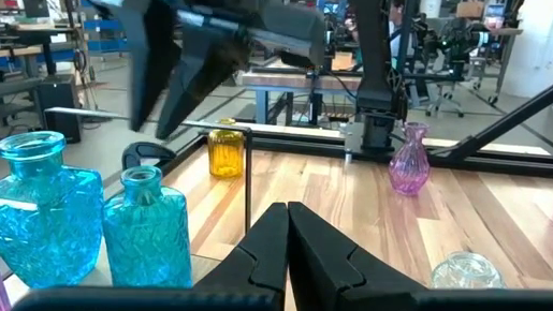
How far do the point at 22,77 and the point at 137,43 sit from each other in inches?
163.30

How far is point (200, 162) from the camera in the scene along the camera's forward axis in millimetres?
669

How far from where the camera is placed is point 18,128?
3366mm

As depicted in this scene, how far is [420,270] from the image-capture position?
39.8 centimetres

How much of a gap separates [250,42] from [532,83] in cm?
515.5

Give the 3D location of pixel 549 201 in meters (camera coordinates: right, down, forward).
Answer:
(0.426, 0.072, 0.562)

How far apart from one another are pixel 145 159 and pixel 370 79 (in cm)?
42.8

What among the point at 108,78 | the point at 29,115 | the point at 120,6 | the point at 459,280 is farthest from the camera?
the point at 108,78

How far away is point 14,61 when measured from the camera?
3390mm

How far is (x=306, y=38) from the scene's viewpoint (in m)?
0.19

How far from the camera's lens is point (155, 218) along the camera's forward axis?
0.24m

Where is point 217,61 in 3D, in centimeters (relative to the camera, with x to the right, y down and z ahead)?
(-3.9, -6.2, 22.7)

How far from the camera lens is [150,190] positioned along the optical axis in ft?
0.79

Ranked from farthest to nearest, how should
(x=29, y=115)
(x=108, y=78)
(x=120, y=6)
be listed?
(x=108, y=78), (x=29, y=115), (x=120, y=6)

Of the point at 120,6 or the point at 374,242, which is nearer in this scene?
the point at 120,6

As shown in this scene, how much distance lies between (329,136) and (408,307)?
0.75m

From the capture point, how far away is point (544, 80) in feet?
13.61

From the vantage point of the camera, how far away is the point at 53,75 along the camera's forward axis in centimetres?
352.8

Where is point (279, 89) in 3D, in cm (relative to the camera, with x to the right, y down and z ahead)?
(1.3, -33.4, 177.3)

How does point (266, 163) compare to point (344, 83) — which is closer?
point (266, 163)

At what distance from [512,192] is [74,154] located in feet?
10.51

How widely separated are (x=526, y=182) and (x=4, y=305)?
2.416 feet

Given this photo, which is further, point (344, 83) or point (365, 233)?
point (344, 83)
